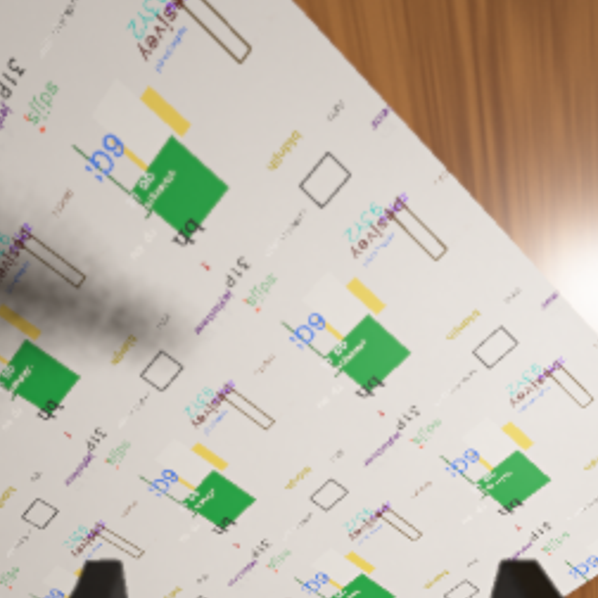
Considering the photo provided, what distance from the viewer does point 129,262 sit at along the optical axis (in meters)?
0.137

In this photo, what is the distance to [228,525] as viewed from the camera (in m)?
0.162

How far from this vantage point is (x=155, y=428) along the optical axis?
5.89 inches

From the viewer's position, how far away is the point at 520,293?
5.95 inches
